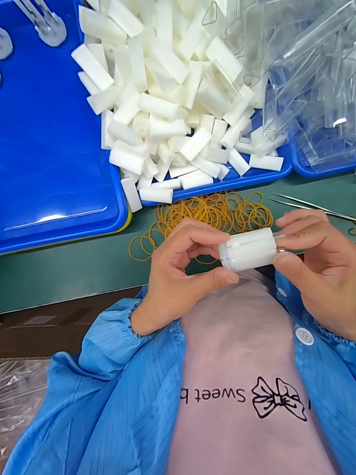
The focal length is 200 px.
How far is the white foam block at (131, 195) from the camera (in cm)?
28.4
